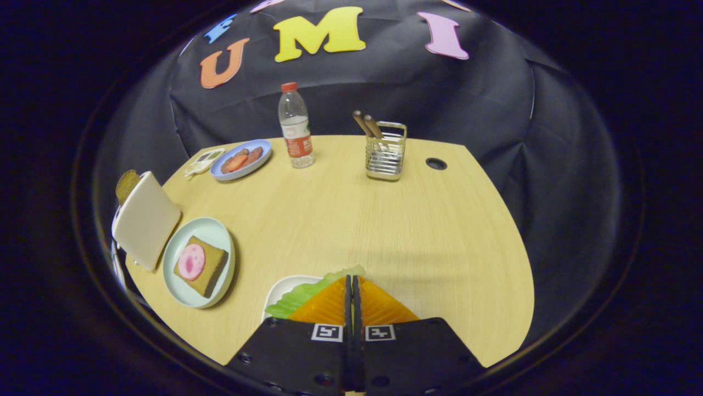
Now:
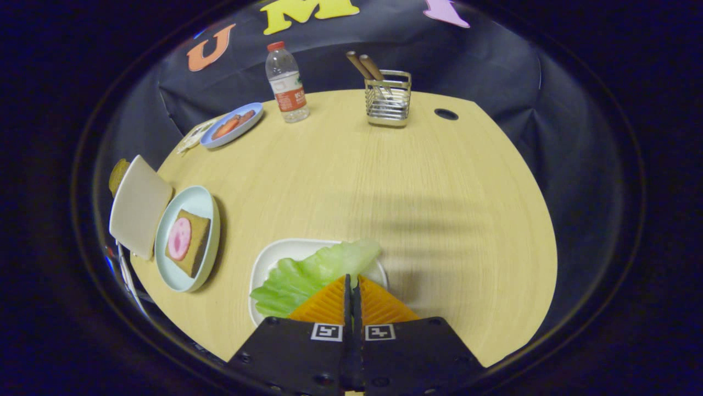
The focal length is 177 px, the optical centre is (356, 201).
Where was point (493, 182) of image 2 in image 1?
[472, 228]
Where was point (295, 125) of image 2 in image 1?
[302, 171]
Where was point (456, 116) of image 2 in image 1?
[444, 165]
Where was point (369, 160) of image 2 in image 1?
[366, 213]
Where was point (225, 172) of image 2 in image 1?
[236, 208]
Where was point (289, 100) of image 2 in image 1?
[298, 147]
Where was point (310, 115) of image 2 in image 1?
[315, 162]
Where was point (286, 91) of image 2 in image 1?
[296, 138]
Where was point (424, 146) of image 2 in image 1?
[414, 199]
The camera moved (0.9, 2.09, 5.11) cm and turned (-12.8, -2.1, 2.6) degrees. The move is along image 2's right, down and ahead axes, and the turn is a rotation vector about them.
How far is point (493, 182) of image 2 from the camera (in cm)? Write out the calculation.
Match in image 1: (472, 228)
Lens distortion: too large to triangulate
Depth by eye: about 20.7 cm
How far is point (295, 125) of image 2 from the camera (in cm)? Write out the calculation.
Match in image 1: (302, 171)
Lens distortion: too large to triangulate
Depth by eye: about 32.5 cm
